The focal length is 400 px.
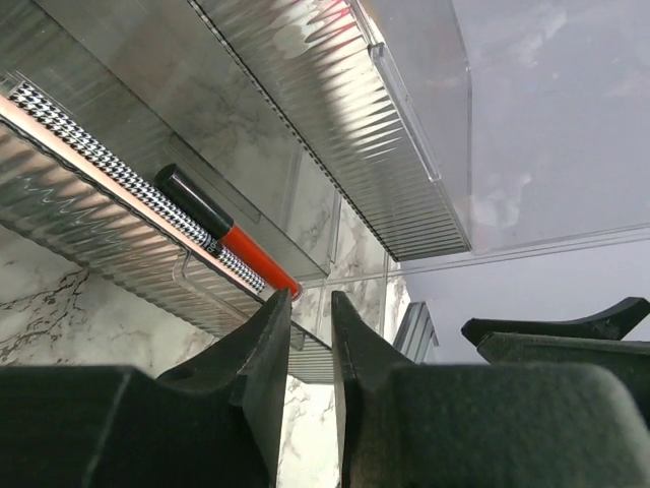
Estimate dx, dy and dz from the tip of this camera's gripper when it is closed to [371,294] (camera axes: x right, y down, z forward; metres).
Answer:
(0.060, 0.038, 0.352)

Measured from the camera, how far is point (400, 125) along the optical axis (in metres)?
0.16

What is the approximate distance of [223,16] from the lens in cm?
13.6

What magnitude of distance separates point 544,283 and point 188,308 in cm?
56.2

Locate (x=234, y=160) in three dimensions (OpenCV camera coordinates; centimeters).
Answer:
(-7.4, -7.0, 31.2)

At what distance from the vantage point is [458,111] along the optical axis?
28.7 cm

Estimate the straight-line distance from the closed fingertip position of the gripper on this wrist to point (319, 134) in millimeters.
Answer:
74

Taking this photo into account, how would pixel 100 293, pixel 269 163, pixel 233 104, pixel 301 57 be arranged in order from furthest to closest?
pixel 269 163 → pixel 233 104 → pixel 100 293 → pixel 301 57

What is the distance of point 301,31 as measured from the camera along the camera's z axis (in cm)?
13.8

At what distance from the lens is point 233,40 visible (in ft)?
0.47

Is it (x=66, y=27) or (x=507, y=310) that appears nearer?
(x=66, y=27)

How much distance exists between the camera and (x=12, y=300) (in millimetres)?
168

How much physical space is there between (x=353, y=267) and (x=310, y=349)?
29.1 cm

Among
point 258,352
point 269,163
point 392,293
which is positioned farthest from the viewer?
point 392,293

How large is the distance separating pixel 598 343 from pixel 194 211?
200 millimetres

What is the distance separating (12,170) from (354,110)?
4.63 inches

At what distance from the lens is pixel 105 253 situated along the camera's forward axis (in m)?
0.14

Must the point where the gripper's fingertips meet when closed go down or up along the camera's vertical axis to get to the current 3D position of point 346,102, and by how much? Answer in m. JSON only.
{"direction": "up", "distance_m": 0.077}

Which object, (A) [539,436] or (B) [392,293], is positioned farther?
(B) [392,293]

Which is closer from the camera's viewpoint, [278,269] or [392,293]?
[278,269]

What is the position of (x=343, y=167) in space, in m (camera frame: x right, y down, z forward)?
(0.007, -0.039, 0.192)

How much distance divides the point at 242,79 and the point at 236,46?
21.1cm

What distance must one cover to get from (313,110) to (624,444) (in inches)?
6.12

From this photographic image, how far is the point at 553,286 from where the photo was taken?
22.76 inches

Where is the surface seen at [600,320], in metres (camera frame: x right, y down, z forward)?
(0.188, 0.049, 0.271)

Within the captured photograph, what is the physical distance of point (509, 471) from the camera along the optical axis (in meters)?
0.03

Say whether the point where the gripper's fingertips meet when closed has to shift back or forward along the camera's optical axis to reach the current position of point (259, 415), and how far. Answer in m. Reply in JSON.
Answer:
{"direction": "back", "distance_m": 0.076}
